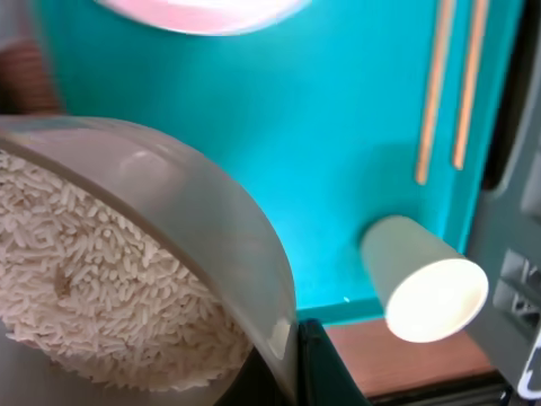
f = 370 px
Operator: Estimate the distance between the camera and the point at (310, 73). A rough figure will do.
Robot: Approximately 25 cm.
Operator: From the viewpoint of this shot, is the bowl seen at (198, 220) under 10 cm away?
Robot: Yes.
Operator: Report the depth value at the point at (177, 212). A rough figure will do.
Robot: Approximately 7 cm.
Operator: Estimate the distance between the camera and the point at (485, 253). A rough figure will do.
Robot: Approximately 31 cm.
Operator: Along the viewing direction, how far away is the point at (6, 112)? A rough figure will do.
Robot: Approximately 24 cm.
